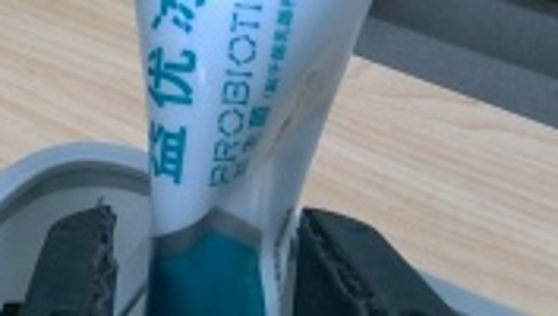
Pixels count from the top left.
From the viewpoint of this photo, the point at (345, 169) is 321 mm away.
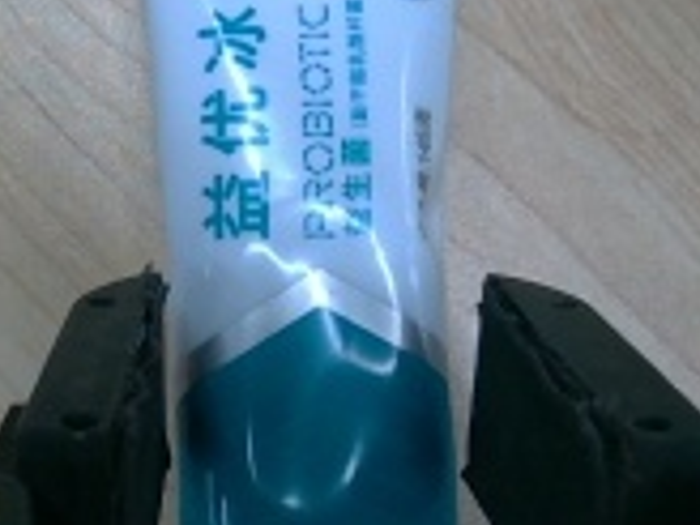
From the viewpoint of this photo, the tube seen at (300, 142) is 92 mm away.
